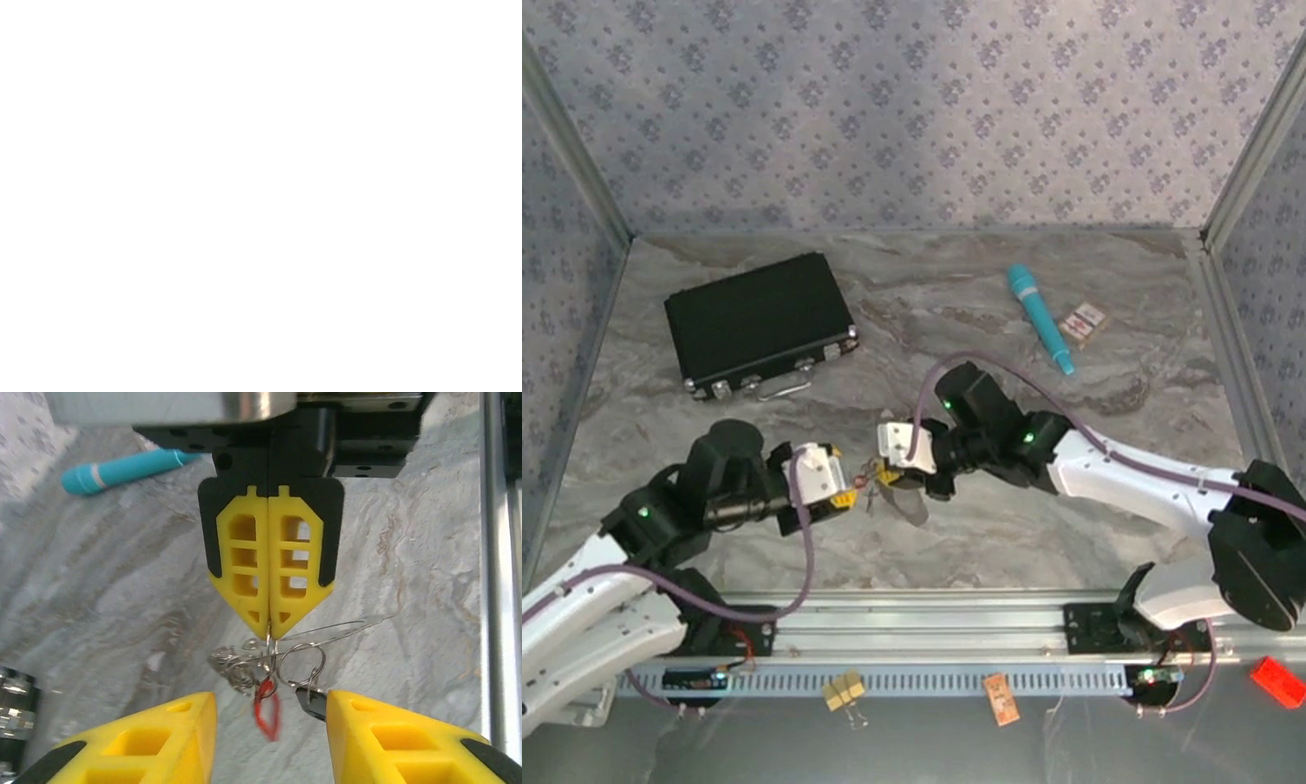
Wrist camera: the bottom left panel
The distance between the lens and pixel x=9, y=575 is 49 centimetres.
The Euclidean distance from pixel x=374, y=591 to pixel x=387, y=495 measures 12 centimetres.
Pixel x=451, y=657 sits 25 centimetres from the camera.
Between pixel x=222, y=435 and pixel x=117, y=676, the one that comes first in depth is pixel x=222, y=435.
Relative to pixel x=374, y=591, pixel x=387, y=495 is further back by 5 centimetres.
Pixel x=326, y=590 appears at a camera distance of 12 centimetres.
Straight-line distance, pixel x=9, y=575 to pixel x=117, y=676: 30 centimetres.
